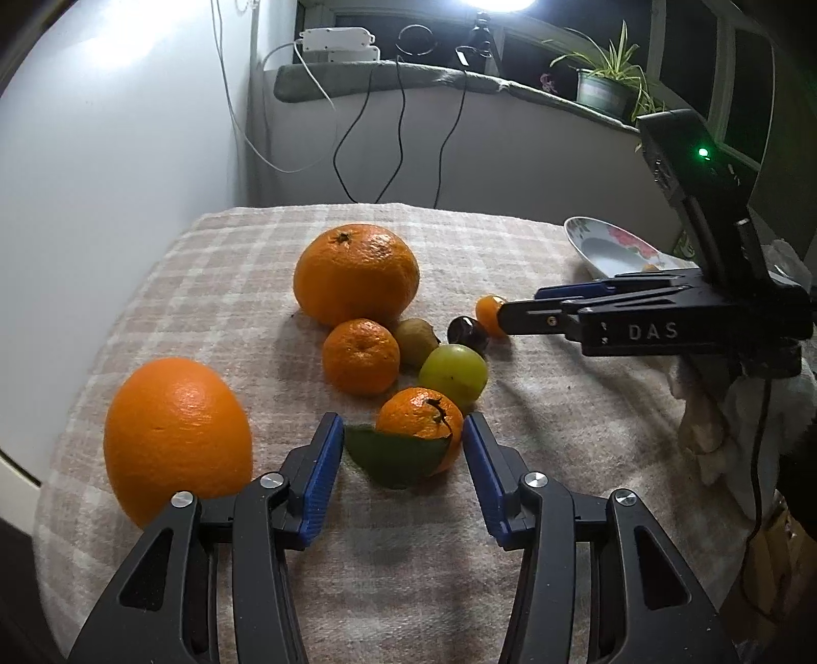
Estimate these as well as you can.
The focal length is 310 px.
**Hey, which is nearer the camera, the kiwi or the checked cloth?
[1] the kiwi
[2] the checked cloth**
[2] the checked cloth

**In terms of depth, which comes first from the camera: the green fruit @ (453,374) or the dark fruit @ (467,332)?
[1] the green fruit
[2] the dark fruit**
[1] the green fruit

**Planning a pinch grasp on the mandarin: how wide is it?
[1] 1.5 inches
[2] 2.6 inches
[3] 0.4 inches
[4] 0.8 inches**
[1] 1.5 inches

